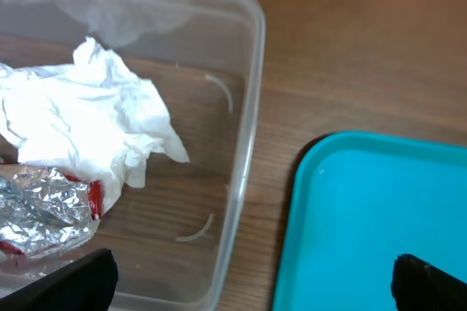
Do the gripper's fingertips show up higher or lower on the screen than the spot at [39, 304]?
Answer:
In the picture, the gripper's fingertips appear higher than the spot at [39, 304].
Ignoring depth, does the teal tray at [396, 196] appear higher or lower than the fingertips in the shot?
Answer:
The teal tray at [396, 196] is higher in the shot.
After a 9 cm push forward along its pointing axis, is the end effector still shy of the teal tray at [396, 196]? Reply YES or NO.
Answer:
YES
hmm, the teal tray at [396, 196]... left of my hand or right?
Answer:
Pretty sure it's right.
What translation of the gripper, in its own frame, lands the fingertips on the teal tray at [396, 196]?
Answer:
Go 12.3 cm right, 6.6 cm down and 14.3 cm forward.
